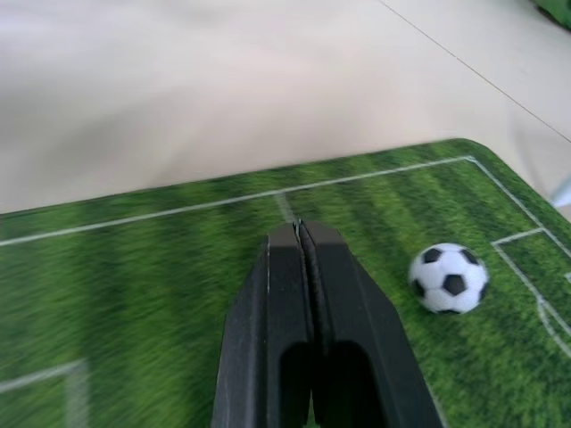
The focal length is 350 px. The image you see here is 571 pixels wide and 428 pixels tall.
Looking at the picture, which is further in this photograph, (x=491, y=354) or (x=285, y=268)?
(x=491, y=354)

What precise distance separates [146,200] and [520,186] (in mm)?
173

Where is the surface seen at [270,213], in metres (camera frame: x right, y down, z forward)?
(-0.004, 0.000, 0.138)

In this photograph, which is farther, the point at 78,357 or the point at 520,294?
the point at 520,294

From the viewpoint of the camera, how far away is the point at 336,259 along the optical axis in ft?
0.24

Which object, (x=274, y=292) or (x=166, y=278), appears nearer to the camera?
(x=274, y=292)

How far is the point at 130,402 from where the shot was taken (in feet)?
0.30

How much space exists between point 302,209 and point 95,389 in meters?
0.09

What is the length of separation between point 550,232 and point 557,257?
0.047 feet

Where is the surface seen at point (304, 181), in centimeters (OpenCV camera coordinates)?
(1.0, -1.4, 15.4)

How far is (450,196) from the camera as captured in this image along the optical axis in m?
0.16

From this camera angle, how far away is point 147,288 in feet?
0.37

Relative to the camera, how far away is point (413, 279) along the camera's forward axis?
0.12m

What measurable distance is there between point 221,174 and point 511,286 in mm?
123

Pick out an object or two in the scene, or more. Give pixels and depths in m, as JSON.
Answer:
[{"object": "ball", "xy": [448, 277], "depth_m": 0.113}]

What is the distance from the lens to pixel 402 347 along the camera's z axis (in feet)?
0.19

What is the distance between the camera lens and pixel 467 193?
0.16m

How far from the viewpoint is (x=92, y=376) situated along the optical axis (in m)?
0.10
